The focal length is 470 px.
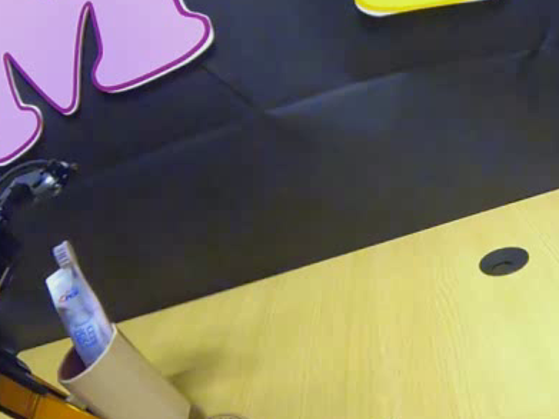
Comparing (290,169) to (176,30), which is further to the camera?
(290,169)

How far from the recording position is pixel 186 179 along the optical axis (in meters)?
0.567

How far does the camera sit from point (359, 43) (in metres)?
0.459

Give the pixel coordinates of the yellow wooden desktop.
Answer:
[476, 379]

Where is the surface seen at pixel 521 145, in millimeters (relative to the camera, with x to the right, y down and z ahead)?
(282, -92, 488)

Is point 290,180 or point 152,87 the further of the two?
point 290,180

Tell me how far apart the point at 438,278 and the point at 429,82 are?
243 mm

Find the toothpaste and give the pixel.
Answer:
(80, 311)

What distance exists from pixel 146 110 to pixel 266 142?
15.5cm

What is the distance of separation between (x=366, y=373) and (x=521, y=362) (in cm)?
13.5

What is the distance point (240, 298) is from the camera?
628mm

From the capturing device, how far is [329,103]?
0.499 m

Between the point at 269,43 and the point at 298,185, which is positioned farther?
the point at 298,185

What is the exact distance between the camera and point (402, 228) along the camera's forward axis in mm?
574

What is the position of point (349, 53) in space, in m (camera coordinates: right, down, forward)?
(0.061, -0.186, 0.466)

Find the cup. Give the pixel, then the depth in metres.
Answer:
[130, 393], 0.348 metres

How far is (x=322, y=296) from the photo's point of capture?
1.751 feet

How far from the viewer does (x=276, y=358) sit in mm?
458

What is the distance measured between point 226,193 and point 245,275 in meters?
0.143

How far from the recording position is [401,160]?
1.720 ft
